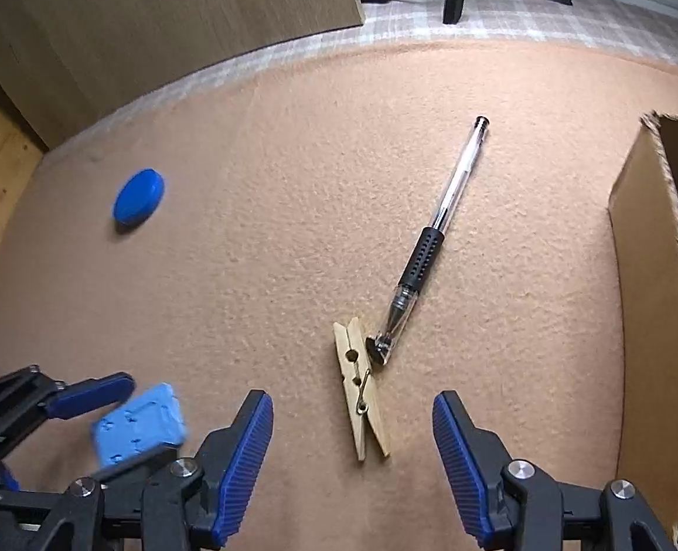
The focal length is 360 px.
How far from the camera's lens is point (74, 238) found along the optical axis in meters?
0.292

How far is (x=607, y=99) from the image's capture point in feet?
0.571

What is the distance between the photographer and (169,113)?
31.6 cm

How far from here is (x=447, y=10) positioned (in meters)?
0.246

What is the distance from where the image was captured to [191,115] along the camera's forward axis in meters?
0.297

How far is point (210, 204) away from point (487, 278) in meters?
0.180

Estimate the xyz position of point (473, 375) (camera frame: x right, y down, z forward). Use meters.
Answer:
(0.057, 0.042, 0.142)

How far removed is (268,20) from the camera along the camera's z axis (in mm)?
289

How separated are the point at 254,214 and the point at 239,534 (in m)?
0.181

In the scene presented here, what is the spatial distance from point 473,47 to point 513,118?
0.289ft

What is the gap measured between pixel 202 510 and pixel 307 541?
0.099m

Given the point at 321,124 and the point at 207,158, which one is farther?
the point at 207,158

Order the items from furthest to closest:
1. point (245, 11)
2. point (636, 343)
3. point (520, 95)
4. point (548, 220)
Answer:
point (245, 11)
point (520, 95)
point (548, 220)
point (636, 343)

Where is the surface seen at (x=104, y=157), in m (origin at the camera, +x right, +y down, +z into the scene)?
(-0.270, -0.141, 0.338)

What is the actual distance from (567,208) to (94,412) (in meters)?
0.321

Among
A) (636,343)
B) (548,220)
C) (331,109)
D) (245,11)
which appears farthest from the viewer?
(245,11)

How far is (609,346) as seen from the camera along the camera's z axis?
126 millimetres

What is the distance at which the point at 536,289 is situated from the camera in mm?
147

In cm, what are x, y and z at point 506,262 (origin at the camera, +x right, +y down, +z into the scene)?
(7.8, -0.7, 15.6)

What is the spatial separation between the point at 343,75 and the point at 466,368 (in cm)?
22.6

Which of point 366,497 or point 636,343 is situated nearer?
point 636,343

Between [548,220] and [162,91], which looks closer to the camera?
[548,220]

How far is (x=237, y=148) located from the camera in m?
0.249
